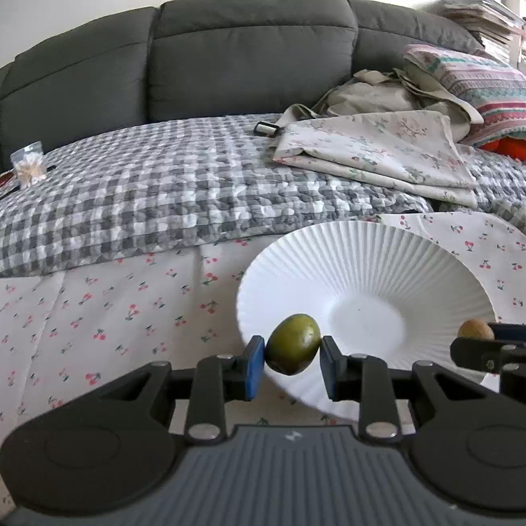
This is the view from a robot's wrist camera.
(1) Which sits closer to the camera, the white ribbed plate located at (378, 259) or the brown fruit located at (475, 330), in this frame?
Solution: the brown fruit
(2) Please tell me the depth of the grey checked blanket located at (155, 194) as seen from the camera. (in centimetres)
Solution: 33.5 centimetres
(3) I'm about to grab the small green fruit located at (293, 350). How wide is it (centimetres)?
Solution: 2.4 centimetres
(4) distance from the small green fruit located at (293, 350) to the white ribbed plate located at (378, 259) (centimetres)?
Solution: 18.1 centimetres
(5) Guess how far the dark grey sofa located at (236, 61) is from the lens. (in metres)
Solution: 0.635 metres
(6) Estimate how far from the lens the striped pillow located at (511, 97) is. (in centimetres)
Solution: 42.3 centimetres
